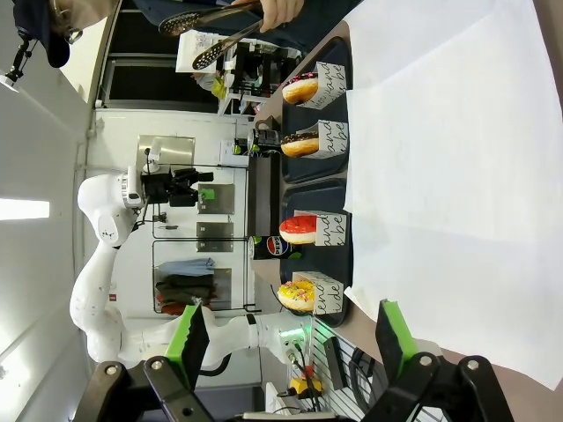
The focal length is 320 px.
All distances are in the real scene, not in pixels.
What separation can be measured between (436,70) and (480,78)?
6.3 cm

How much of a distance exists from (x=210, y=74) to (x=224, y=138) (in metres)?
1.43

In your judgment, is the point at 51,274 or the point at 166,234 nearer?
the point at 51,274

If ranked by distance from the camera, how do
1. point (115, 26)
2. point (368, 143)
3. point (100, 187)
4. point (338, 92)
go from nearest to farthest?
point (368, 143) < point (338, 92) < point (100, 187) < point (115, 26)

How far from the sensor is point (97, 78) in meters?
3.06

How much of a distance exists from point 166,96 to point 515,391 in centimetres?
398.6

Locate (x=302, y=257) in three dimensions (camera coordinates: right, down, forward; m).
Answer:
(0.046, 0.102, 0.691)

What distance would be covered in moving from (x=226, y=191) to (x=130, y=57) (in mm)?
2091

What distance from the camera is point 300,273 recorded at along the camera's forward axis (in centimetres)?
60.1

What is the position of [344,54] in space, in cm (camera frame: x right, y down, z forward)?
(11.2, -28.1, 51.8)

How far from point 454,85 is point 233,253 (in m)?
3.66

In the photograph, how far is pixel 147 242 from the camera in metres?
3.51

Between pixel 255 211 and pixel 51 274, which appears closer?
pixel 255 211

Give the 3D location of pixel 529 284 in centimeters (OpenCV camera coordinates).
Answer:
(20.5, 5.9, 20.2)

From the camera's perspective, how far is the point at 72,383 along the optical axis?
2.63 meters

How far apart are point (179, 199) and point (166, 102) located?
3.28 m

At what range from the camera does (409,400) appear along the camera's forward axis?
70 mm

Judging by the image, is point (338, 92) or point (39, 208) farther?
point (39, 208)

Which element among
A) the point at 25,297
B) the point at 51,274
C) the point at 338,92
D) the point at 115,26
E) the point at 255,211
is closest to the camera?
the point at 338,92

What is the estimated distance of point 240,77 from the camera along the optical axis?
211.7 centimetres

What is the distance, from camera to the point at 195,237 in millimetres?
3669

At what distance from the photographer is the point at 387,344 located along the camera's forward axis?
113mm

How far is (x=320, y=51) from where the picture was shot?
0.61 m
